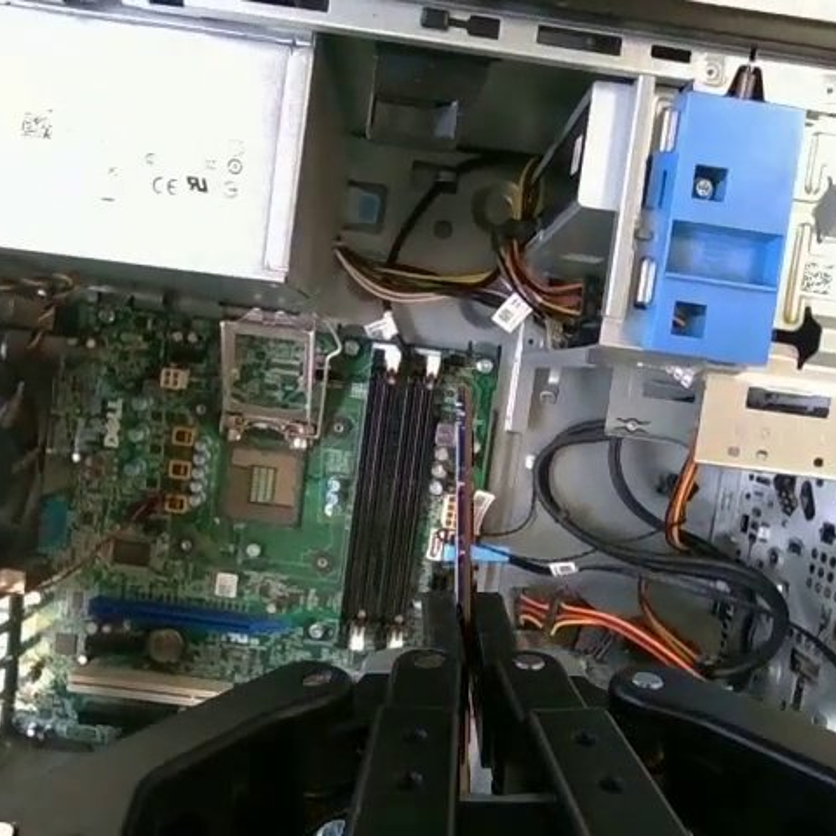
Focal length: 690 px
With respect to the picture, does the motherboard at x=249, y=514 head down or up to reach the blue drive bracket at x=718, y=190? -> Up
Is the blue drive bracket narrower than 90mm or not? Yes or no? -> Yes
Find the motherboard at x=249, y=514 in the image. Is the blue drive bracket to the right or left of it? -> Right
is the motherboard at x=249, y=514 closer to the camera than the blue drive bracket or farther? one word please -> Farther
